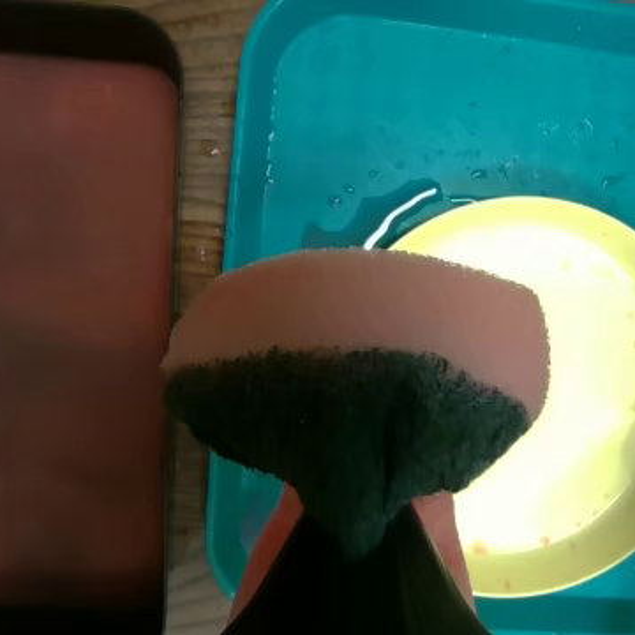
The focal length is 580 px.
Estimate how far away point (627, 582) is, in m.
0.30
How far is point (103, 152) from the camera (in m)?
0.26
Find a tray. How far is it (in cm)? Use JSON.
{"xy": [552, 97], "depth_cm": 27.2}
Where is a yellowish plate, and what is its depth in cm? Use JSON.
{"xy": [568, 503], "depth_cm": 29.0}
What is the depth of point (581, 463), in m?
0.29
